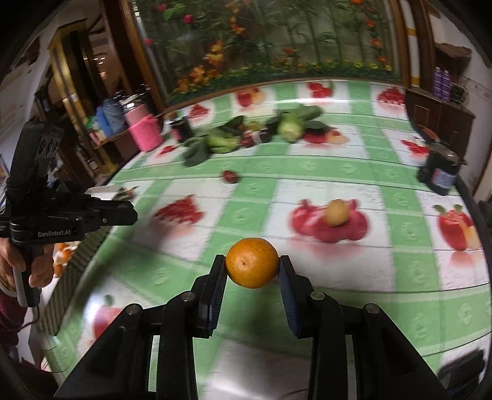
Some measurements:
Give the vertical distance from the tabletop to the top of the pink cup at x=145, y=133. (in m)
0.096 m.

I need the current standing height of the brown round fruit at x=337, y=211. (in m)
0.023 m.

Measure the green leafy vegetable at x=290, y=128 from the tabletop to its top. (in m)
0.036 m.

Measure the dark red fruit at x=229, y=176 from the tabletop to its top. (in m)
0.016 m.

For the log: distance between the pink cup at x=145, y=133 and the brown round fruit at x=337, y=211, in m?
0.542 m.

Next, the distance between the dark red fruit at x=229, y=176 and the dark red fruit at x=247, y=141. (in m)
0.110 m.

